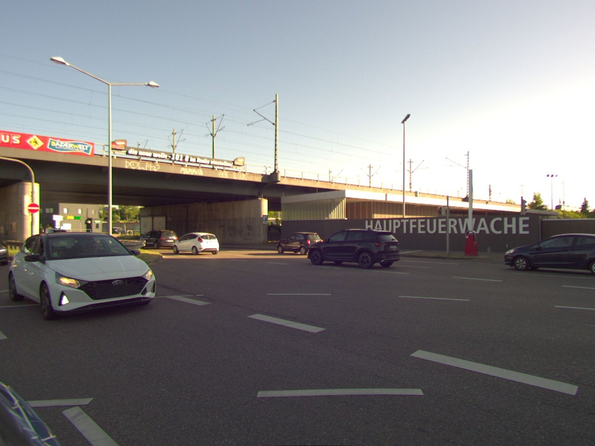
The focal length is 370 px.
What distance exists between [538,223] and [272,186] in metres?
26.5

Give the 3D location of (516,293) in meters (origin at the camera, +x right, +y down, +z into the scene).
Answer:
(5.04, 1.58, 8.35)

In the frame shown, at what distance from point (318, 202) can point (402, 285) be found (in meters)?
25.0

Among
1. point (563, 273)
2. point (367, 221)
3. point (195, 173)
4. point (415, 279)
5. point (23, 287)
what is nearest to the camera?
point (23, 287)

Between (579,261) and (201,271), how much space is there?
13664 millimetres

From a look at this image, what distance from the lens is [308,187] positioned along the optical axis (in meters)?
42.2

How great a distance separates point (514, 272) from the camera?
44.6ft

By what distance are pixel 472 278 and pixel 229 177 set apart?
1091 inches

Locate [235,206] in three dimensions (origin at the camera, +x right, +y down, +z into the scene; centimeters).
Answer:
(-686, -182, 4197)

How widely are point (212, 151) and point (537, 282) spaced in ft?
134

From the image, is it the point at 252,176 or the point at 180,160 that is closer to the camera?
the point at 180,160

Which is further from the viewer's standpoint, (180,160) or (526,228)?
(180,160)

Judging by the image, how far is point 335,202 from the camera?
33.1 m

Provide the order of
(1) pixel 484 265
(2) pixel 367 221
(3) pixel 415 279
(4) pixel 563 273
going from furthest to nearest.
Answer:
(2) pixel 367 221
(1) pixel 484 265
(4) pixel 563 273
(3) pixel 415 279

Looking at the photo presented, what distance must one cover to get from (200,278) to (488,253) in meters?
19.0

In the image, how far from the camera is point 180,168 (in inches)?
1294

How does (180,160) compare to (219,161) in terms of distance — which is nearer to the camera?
(180,160)

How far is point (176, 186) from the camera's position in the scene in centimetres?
3476

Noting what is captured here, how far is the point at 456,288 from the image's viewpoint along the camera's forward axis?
9.29 meters

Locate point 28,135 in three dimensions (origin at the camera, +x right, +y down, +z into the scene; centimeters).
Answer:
(-1841, -580, 2613)

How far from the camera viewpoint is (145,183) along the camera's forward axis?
108ft

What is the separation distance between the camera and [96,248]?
29.7 ft

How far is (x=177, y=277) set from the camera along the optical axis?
12163 millimetres
